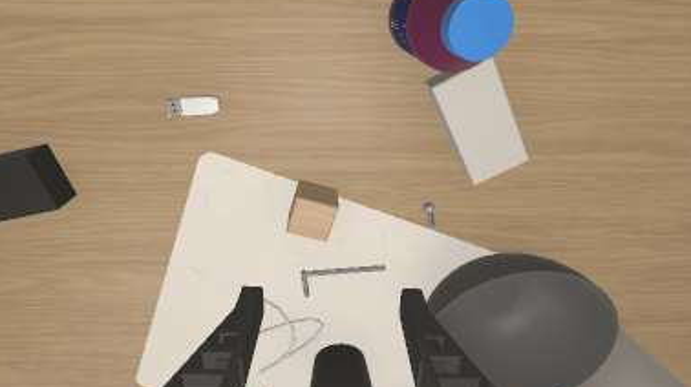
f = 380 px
<question>Before approaching the bottle, how far must I move horizontally and vertically to be lined up? Roughly is fine.</question>
<answer>5 centimetres to the right, 11 centimetres up.</answer>
<question>What 3D move, in the hand's own frame, puts the fingertips on the bowl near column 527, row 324? Roughly is fine.</question>
<answer>20 centimetres to the right, 17 centimetres down, 18 centimetres forward.</answer>
<question>Gripper-to-plug alignment offset, please. Roughly is fine.</question>
<answer>11 centimetres to the left, 5 centimetres up.</answer>
